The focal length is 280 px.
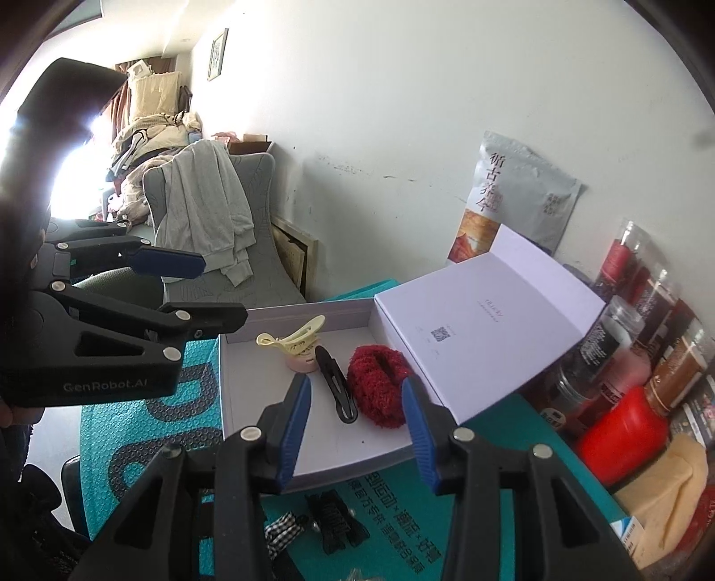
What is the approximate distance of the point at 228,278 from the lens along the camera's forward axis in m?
0.80

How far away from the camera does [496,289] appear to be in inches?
14.00

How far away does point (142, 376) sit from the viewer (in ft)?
0.24

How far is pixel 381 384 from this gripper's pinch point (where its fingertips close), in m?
0.16

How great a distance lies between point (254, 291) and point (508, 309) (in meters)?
0.77

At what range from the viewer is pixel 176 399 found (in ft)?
0.87

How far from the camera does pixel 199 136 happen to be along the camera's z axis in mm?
1497

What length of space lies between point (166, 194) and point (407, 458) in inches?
32.58

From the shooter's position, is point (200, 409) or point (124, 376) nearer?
point (124, 376)

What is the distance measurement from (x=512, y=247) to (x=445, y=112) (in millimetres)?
305

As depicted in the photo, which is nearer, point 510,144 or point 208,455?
point 208,455

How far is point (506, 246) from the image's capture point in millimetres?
388

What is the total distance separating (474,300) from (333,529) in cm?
31.7

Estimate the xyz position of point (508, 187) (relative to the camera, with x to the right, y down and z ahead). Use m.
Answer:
(0.255, -0.201, 0.377)

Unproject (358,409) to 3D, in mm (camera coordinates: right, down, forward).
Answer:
(3, 116, 303)

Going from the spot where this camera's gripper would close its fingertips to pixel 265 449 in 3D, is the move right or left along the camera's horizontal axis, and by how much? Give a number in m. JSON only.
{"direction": "left", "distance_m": 0.029}

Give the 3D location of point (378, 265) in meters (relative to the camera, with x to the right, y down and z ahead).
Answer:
(0.060, -0.112, 0.723)

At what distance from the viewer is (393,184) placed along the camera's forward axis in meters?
0.59

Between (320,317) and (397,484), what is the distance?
22.1cm

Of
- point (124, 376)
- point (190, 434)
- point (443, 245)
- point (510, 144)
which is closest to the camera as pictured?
point (124, 376)

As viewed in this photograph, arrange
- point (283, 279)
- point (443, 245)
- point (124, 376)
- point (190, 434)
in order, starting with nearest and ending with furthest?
point (124, 376) < point (190, 434) < point (443, 245) < point (283, 279)

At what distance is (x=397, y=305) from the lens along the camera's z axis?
1.214 feet

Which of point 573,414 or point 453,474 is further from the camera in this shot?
point 573,414

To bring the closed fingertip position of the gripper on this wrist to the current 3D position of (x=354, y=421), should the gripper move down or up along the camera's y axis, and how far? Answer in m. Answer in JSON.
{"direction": "down", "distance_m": 0.089}

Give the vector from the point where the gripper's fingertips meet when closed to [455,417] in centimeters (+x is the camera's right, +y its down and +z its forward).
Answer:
(9.8, 7.2, 11.7)

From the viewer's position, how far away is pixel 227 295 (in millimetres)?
804

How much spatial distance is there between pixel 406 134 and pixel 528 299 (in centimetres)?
43.1
